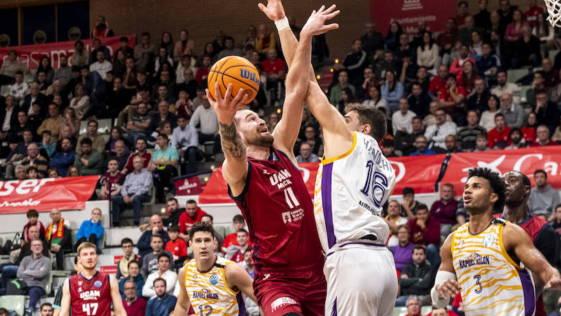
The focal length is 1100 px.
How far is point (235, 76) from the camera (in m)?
6.30
